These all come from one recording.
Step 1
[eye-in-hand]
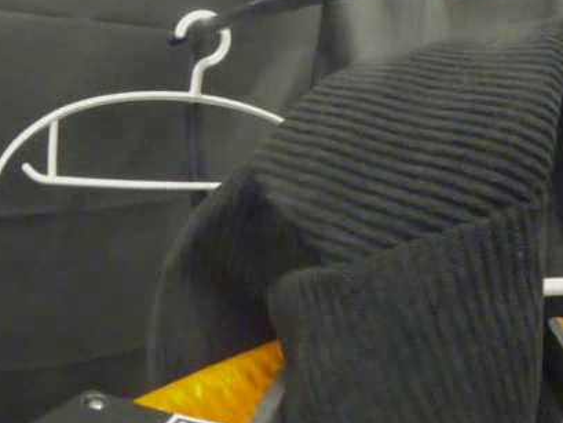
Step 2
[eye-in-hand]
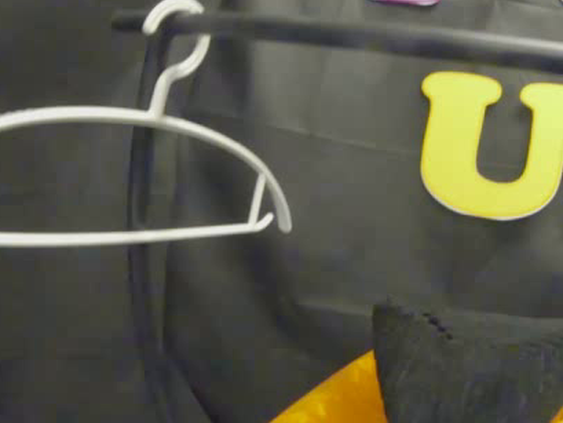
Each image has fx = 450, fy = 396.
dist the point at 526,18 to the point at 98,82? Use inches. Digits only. 35.5
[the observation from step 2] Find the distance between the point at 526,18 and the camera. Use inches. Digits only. 27.8
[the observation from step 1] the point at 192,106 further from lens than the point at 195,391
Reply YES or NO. YES
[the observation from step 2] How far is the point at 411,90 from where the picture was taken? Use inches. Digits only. 30.1
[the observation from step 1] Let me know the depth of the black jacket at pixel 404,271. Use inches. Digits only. 3.4
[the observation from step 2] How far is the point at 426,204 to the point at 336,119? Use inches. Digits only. 10.3
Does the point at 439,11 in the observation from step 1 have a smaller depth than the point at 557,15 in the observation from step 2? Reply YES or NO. NO
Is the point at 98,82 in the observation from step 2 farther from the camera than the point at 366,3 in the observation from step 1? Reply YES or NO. NO
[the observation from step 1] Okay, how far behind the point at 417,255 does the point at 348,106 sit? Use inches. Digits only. 0.8
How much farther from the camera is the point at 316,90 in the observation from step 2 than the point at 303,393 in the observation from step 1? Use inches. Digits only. 30.4
